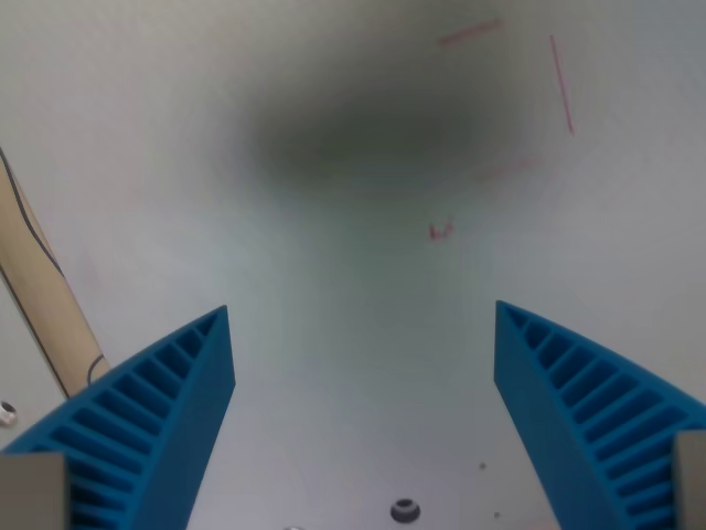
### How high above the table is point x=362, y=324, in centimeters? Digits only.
0.0

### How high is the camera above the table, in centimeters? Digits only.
31.5

